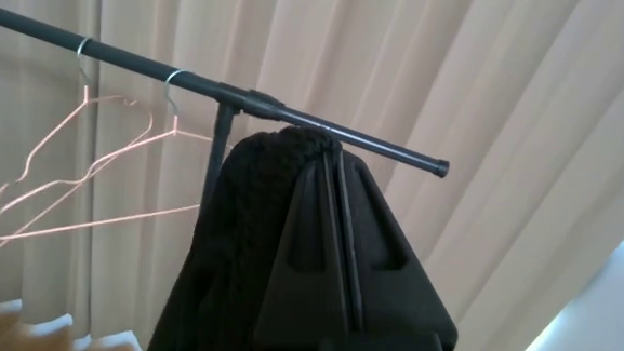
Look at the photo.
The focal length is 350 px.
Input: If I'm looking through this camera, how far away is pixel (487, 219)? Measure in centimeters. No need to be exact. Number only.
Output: 94
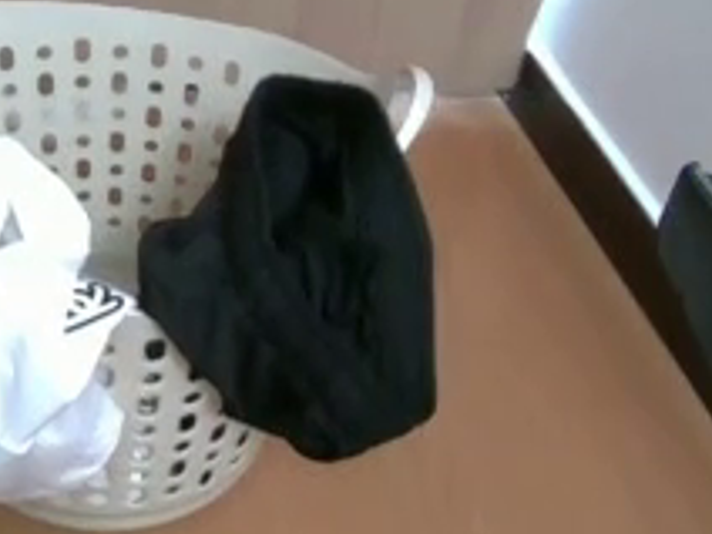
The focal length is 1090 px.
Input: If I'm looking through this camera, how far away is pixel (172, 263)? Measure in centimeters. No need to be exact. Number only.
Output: 69
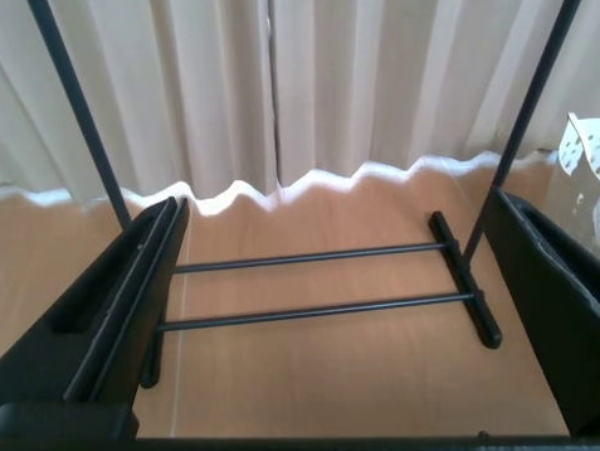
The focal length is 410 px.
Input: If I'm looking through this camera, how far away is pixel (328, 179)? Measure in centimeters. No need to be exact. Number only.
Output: 131
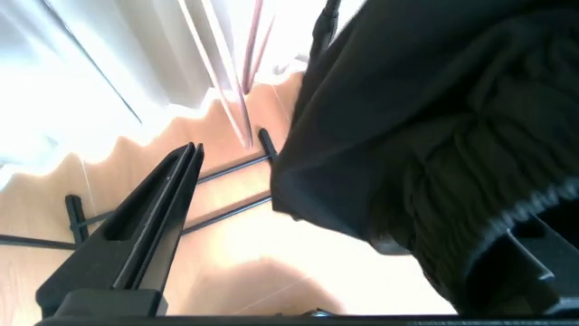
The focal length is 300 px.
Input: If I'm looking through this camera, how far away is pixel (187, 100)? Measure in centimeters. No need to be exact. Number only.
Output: 117
